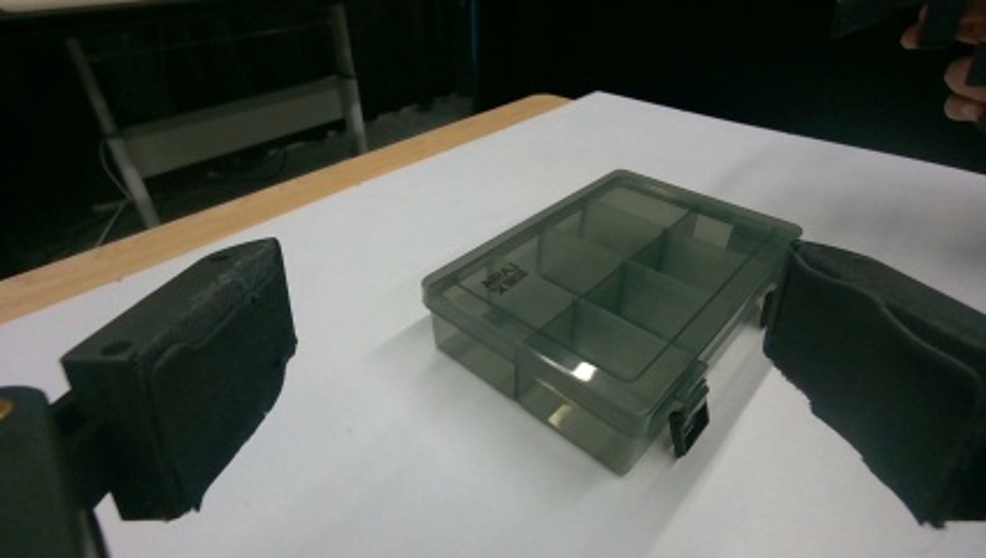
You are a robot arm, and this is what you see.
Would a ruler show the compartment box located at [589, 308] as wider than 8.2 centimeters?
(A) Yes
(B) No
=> (A) Yes
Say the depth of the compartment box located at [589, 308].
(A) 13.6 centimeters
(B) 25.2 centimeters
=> (B) 25.2 centimeters
